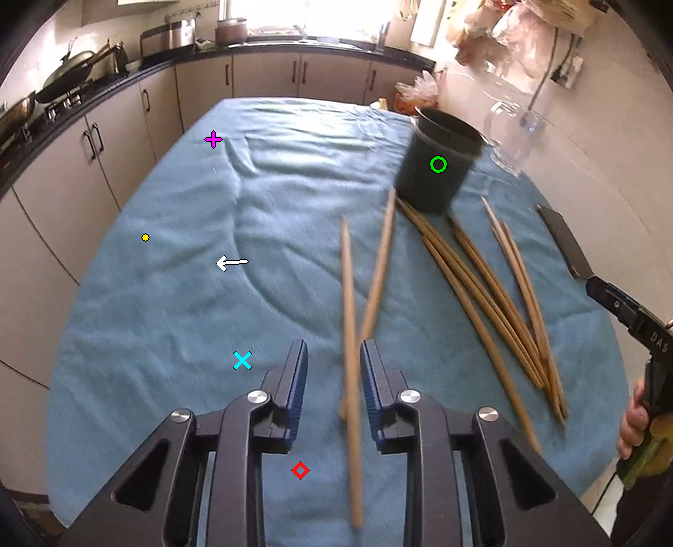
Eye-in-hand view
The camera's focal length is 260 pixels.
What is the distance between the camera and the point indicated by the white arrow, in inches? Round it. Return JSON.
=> {"value_in": 8}
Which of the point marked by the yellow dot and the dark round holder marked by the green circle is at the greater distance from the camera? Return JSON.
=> {"value": "dark round holder marked by the green circle"}
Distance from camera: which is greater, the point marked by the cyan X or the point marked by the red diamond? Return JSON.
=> {"value": "point marked by the cyan X"}
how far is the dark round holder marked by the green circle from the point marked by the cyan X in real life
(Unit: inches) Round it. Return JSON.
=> {"value_in": 9}
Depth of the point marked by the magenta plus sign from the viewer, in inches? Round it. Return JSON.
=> {"value_in": 12}
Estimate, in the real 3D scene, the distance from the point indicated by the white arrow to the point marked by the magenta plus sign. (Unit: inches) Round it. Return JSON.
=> {"value_in": 10}
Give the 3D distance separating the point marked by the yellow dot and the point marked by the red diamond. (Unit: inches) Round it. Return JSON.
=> {"value_in": 9}
